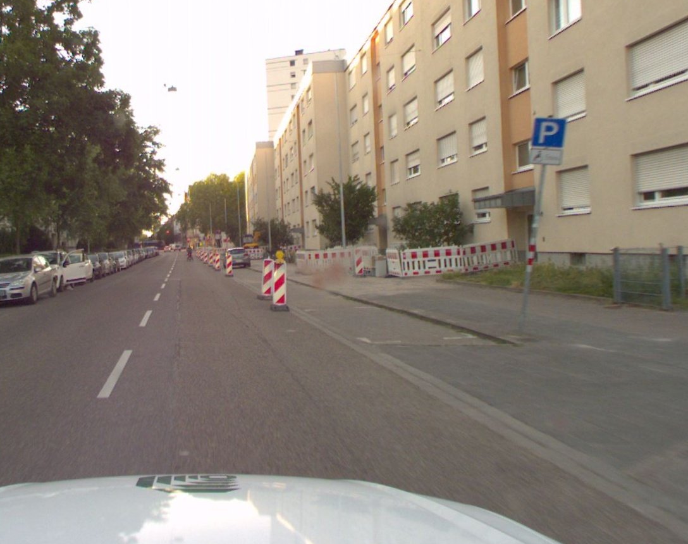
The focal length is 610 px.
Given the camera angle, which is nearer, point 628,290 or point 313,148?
point 628,290

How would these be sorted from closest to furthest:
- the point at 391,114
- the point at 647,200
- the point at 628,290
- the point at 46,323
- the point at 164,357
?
1. the point at 164,357
2. the point at 46,323
3. the point at 628,290
4. the point at 647,200
5. the point at 391,114

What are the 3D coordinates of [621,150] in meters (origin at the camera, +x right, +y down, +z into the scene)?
(6.89, -3.19, 18.50)

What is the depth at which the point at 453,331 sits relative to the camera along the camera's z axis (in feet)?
36.6

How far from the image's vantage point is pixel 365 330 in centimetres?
1139

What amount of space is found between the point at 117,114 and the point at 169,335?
1130cm

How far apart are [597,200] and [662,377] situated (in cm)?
1316

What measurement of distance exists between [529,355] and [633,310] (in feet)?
17.1

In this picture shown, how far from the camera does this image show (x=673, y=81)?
1681cm

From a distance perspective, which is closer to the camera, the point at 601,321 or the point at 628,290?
the point at 601,321

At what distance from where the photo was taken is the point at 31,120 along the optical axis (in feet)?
52.2

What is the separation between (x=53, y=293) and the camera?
18.6 meters

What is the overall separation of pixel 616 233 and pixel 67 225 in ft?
126

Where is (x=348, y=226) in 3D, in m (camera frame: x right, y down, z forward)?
(-0.07, -2.51, 35.15)

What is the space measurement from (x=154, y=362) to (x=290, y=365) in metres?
1.81

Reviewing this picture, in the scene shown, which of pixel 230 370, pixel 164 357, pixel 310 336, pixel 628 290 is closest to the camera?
pixel 230 370

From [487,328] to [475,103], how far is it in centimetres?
1808

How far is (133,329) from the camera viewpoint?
11132mm

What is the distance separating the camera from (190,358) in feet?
27.8

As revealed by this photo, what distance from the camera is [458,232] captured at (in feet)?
90.3

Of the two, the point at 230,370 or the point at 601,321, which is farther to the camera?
the point at 601,321

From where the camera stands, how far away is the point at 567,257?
21503 mm

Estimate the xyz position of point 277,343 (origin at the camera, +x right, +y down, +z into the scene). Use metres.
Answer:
(-1.11, 1.13, 9.90)
